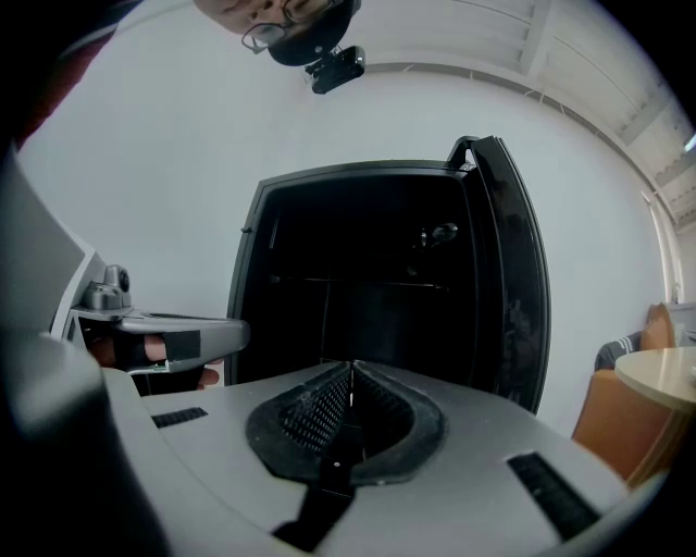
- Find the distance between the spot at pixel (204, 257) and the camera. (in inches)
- I'd say 20.6 in.
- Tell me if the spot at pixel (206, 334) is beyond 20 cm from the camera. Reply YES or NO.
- NO
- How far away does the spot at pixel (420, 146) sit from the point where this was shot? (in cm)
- Its depth is about 65.2 cm.
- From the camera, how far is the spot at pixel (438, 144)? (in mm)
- That's 640 mm.
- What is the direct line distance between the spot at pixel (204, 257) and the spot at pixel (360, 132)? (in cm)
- About 96.2 cm.
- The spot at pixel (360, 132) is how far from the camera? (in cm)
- Roughly 70.5 cm.
